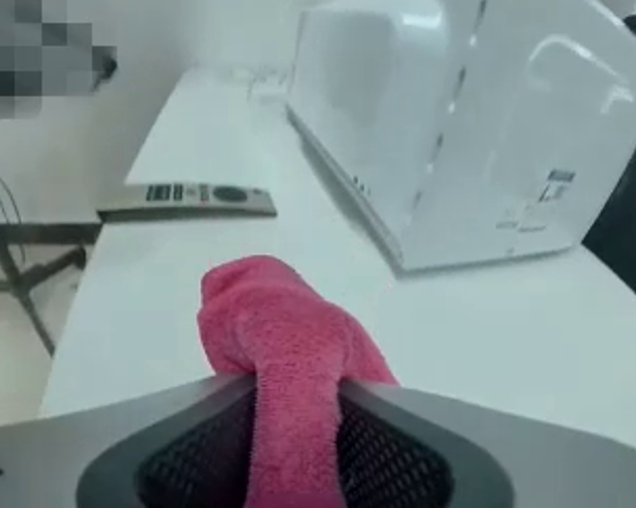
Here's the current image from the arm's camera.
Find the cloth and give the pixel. (275, 425)
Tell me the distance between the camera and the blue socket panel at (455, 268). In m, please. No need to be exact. no blue socket panel in this image
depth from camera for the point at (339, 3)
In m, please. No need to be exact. 0.28 meters
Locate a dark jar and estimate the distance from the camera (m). not in this picture
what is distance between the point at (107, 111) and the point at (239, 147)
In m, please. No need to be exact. 0.84 meters
